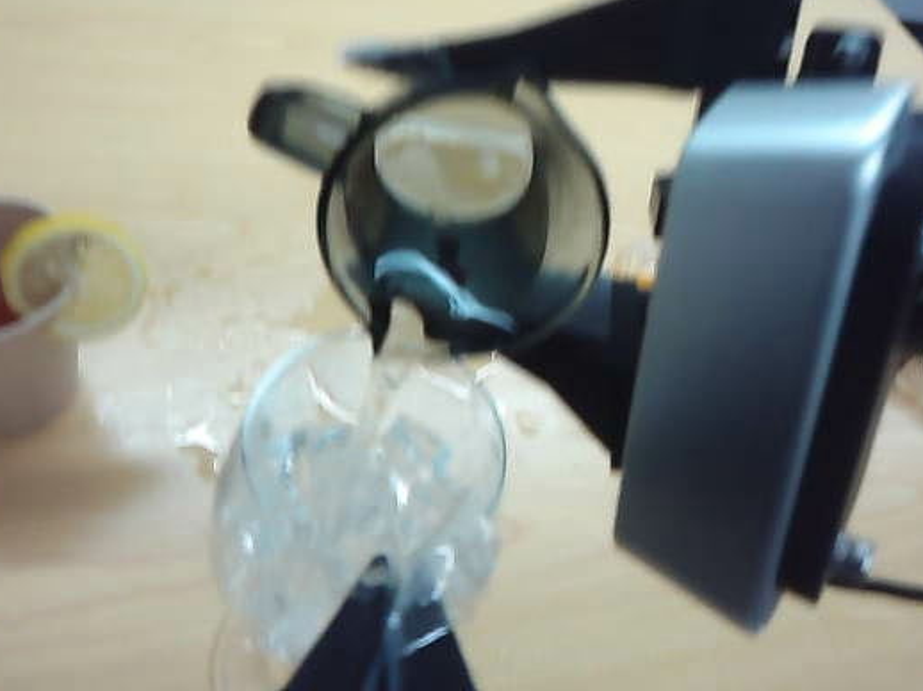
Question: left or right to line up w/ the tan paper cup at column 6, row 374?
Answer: Left

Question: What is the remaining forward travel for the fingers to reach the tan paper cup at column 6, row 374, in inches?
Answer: 7.7 inches

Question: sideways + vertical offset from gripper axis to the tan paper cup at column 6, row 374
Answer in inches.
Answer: Left: 7.1 inches; down: 4.6 inches

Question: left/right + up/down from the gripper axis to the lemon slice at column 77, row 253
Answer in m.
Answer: Left: 0.149 metres; down: 0.071 metres

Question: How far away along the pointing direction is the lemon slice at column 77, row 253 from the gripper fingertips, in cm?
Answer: 21.6 centimetres

